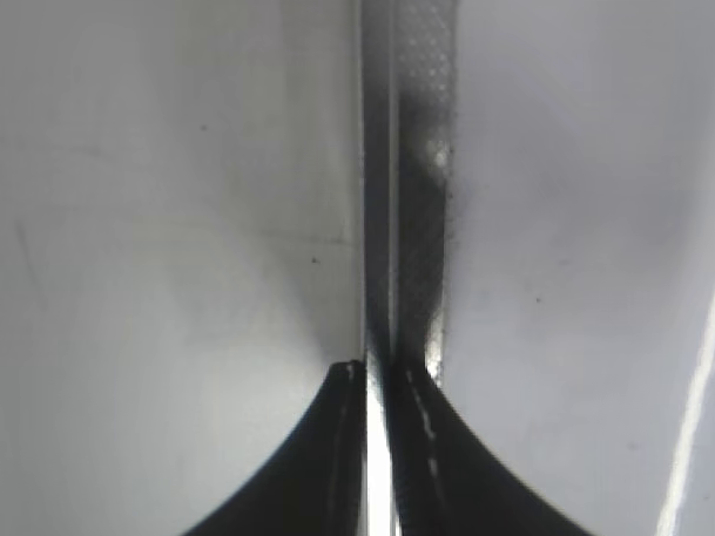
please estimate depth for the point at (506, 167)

Around 108 mm.

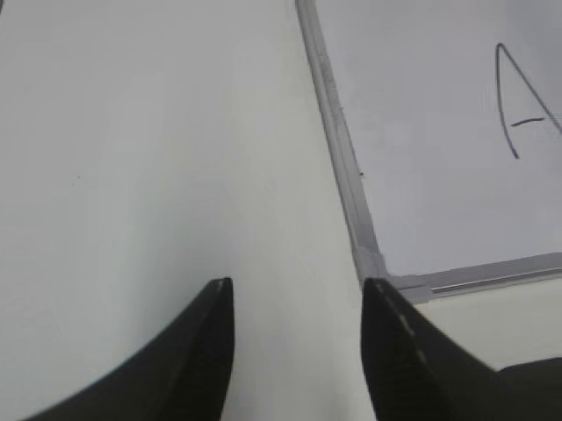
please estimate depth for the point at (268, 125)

Around 416 mm.

